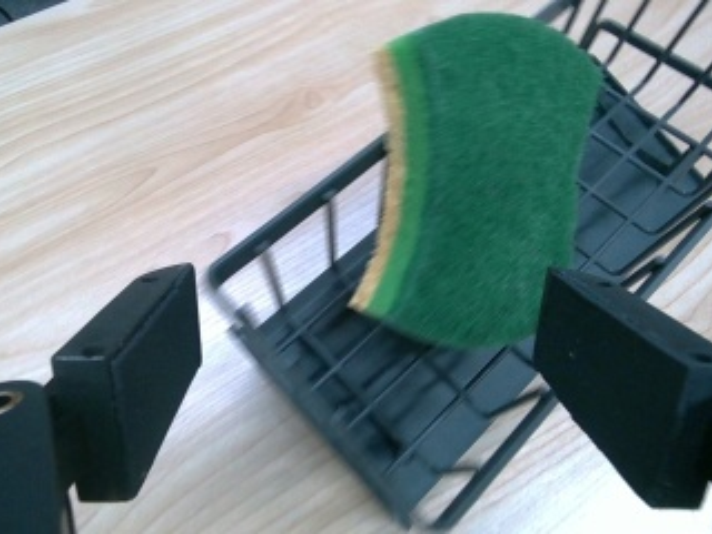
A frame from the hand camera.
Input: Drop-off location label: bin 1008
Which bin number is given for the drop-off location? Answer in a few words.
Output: Bin 1008
Input: The green sponge near 481,181 or the spot at 132,50, which one's closer?
Output: green sponge near 481,181
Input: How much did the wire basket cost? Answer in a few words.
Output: Can't tell from the photo.
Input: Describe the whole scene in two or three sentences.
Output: A green sponge with a tan edge is at a dark wire basket that sits on a light wood-grain surface. Two black gripper fingers reach in from the left and right sides of the view.
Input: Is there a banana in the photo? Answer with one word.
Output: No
